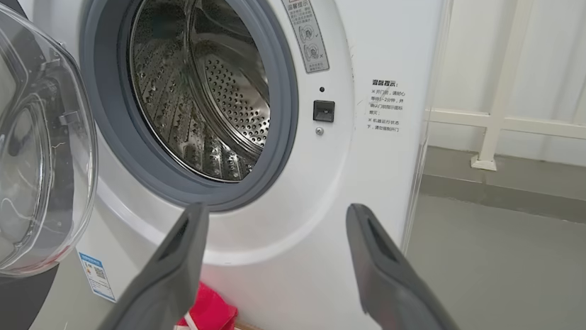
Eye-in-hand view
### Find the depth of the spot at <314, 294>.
about 46 centimetres

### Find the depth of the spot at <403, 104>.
about 33 centimetres

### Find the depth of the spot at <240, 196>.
about 47 centimetres

